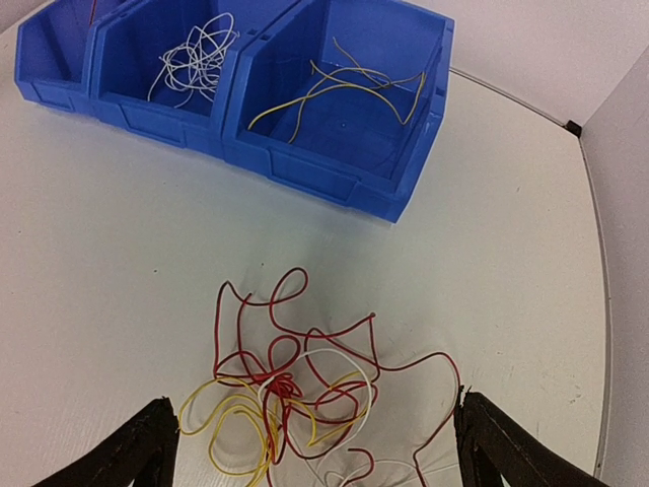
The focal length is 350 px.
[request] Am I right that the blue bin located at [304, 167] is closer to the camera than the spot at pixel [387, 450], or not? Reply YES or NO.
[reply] NO
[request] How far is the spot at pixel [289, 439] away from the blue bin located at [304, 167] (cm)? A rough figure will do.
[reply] Roughly 20 centimeters.
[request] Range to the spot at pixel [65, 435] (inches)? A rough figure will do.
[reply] Its depth is about 7 inches.
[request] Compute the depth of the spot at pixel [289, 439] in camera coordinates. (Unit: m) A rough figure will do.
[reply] The spot at pixel [289, 439] sits about 0.21 meters away.
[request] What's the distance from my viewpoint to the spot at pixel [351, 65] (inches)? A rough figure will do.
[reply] Approximately 16 inches.
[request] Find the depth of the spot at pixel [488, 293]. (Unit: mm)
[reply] It's roughly 286 millimeters from the lens.
